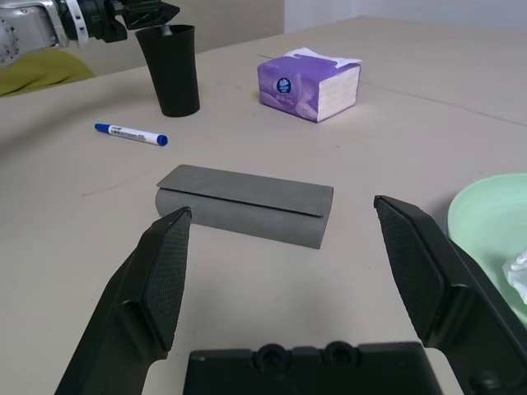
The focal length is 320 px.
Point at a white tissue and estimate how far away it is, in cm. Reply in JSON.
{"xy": [515, 269], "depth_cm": 20.8}
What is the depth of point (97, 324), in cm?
7.4
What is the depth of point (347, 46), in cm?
78.2
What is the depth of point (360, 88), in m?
0.56
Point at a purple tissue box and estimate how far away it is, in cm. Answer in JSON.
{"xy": [310, 85], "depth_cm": 43.4}
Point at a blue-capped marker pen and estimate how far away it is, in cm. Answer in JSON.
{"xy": [149, 137], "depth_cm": 42.9}
